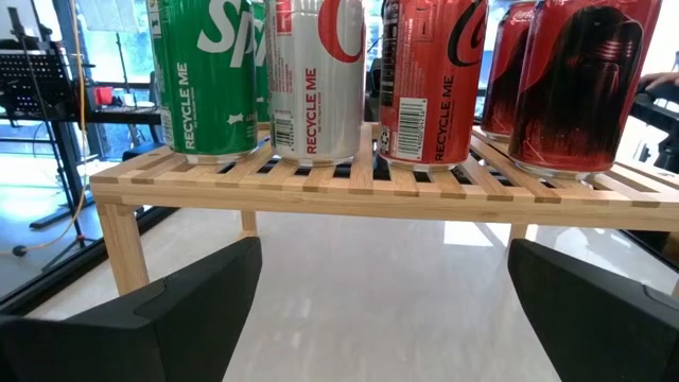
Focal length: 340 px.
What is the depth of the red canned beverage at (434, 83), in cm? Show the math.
Physical size: about 6.1 cm
Edge pixels: (381, 81), (477, 86)
Size in pixels = sqrt((477 - 381)^2 + (86 - 81)^2) = 96 px
Depth = focal length * physical size / size in pixels = 340 * 6.1 / 96 = 21.6 cm
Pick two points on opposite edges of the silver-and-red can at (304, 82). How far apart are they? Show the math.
Physical size: about 6.3 cm
Edge pixels: (268, 82), (363, 82)
Size in pixels = 363 - 268 = 95 px
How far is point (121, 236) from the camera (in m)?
0.230
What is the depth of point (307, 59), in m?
0.210
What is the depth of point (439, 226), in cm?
56.9
